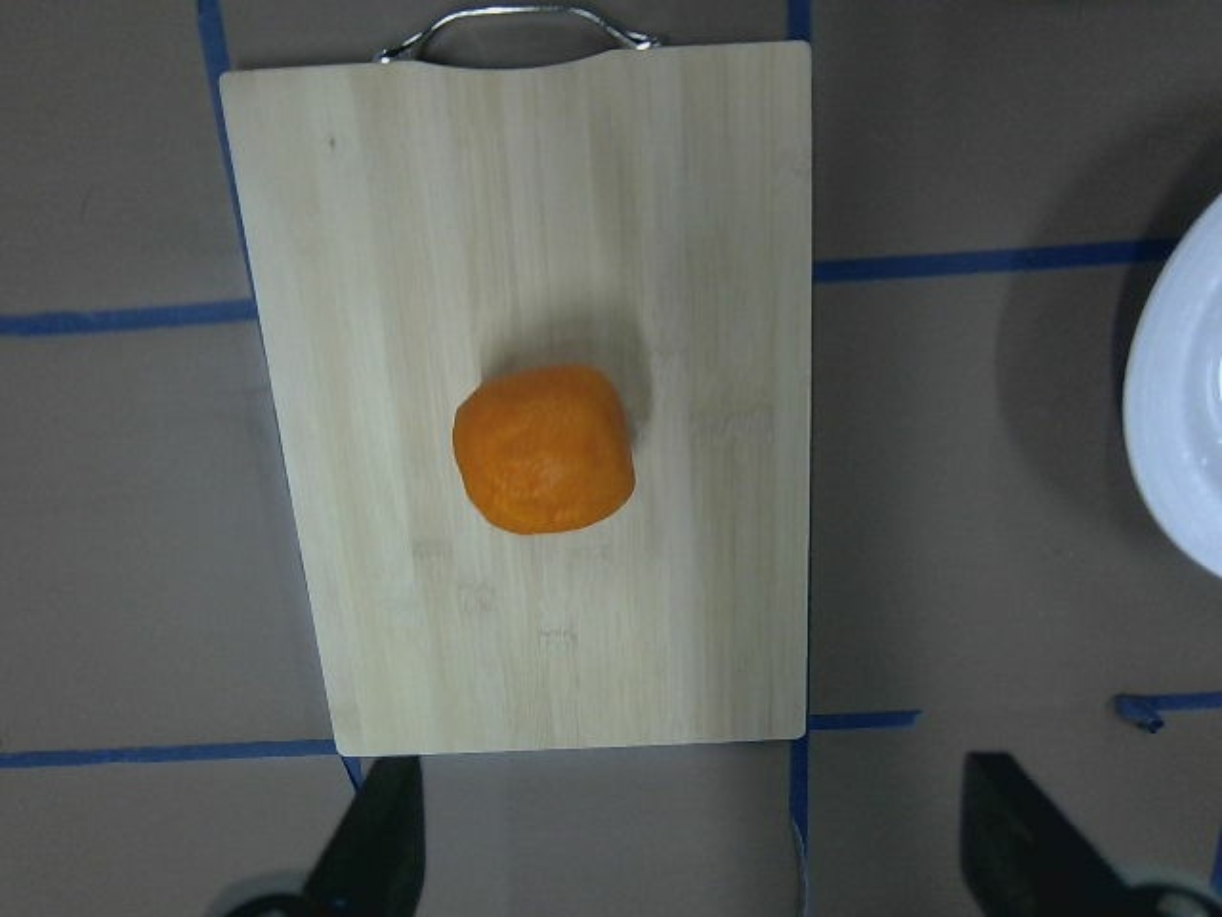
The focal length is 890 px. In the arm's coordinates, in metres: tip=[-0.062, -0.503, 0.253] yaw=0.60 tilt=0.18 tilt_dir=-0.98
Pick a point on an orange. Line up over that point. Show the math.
Orange: at (547, 449)
Spot straight below the gripper: (645, 423)
Gap right in the picture: about -0.040 m
Gap up in the picture: about 0.008 m (measured in the arm's xy plane; from this camera angle, the point appears below the landing spot)
Picture right, in the arm's axes = (cos(yaw), sin(yaw)) = (cos(0.60), sin(0.60)) = (0.825, 0.565)
Picture up, in the arm's axes = (-sin(yaw), cos(yaw)) = (-0.565, 0.825)
Move = gap right * picture right + gap up * picture up = -0.040 * (0.825, 0.565) + 0.008 * (-0.565, 0.825) = (-0.038, -0.016) m
New position = tip + move = (-0.062, -0.503) + (-0.038, -0.016) = (-0.100, -0.519) m
Distance to move = sqrt((-0.038)^2 + (-0.016)^2) = 0.041 m
Lined up to begin with (within 0.02 m)? 0.041 >= 0.02, so no
